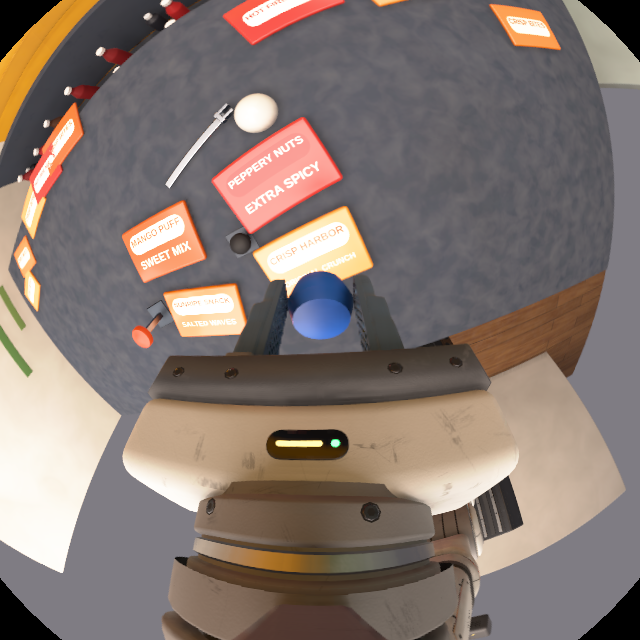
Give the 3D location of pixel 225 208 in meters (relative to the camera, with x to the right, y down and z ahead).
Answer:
(-0.187, -0.220, 0.432)

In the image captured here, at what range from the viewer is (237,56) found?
248mm

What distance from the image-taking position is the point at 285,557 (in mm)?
26

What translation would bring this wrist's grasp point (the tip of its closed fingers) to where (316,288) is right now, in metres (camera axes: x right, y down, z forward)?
(-0.002, 0.001, -0.019)

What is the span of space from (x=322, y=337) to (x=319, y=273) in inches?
1.66

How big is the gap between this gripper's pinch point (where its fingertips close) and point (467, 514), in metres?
0.34

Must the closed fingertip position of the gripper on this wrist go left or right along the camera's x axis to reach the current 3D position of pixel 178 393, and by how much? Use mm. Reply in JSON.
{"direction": "left", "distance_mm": 44}

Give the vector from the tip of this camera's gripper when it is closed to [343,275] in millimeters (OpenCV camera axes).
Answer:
(48, -72, 338)

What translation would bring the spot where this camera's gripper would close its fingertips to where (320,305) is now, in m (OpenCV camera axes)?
(0.000, 0.011, -0.020)

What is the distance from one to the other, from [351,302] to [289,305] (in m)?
0.04

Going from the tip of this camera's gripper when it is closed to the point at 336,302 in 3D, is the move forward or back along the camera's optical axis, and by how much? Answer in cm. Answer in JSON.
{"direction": "back", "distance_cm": 2.0}

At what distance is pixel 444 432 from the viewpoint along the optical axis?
0.165 ft

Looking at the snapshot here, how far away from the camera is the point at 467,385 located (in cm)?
6.2

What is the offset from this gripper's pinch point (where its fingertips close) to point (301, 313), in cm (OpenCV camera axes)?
(-1.1, 1.6, -1.6)

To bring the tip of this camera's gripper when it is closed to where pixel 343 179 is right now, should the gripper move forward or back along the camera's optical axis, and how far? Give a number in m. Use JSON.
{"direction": "forward", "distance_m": 0.240}

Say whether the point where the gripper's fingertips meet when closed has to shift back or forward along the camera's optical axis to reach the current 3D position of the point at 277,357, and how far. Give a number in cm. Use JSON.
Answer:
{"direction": "back", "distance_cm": 8.4}

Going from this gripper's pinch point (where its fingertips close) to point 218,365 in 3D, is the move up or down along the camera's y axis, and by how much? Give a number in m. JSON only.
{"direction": "down", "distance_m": 0.035}

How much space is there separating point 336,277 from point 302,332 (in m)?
0.04

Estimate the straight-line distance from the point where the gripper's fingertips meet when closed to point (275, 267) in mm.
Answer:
351

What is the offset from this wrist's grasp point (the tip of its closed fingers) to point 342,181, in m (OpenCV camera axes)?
(0.041, -0.234, 0.242)
